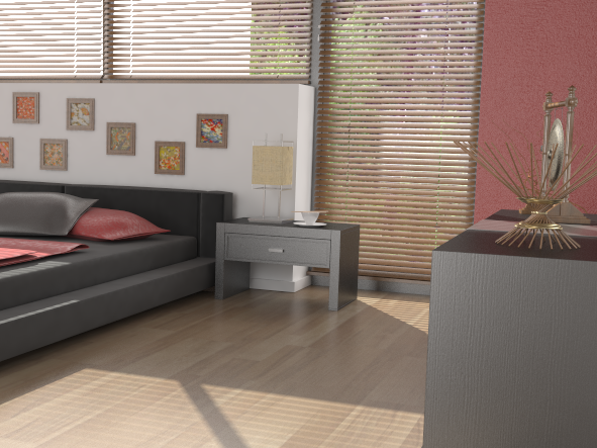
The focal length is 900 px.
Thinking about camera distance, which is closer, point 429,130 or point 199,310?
point 199,310

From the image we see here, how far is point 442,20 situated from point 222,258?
182 centimetres

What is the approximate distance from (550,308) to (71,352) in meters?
2.06

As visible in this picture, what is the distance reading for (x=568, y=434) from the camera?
88.9 inches

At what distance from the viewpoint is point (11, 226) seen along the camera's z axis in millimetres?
4807

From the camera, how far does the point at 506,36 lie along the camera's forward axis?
4.84 m

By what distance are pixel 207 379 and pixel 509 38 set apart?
8.70 ft

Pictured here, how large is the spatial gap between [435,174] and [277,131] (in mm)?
943

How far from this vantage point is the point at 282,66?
5424 millimetres

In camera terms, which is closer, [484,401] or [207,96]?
[484,401]

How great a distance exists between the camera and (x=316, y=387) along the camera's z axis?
10.5ft

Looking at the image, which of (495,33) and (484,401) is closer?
(484,401)

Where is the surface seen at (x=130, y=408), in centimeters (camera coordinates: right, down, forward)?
(-54, 60, 287)

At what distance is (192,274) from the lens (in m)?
4.73

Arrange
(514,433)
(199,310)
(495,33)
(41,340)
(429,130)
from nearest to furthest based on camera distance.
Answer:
(514,433)
(41,340)
(199,310)
(495,33)
(429,130)

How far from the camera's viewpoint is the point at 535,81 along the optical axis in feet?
15.8

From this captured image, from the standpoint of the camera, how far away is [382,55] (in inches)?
209

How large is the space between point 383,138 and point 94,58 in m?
2.05

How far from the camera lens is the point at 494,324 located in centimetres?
229

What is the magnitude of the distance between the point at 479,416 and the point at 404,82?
318 centimetres

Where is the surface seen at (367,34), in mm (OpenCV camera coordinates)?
(396, -1098, 5251)

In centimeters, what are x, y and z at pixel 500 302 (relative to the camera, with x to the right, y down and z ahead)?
(51, 20, 228)

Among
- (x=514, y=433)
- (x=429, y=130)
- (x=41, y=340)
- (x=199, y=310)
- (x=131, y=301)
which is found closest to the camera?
(x=514, y=433)
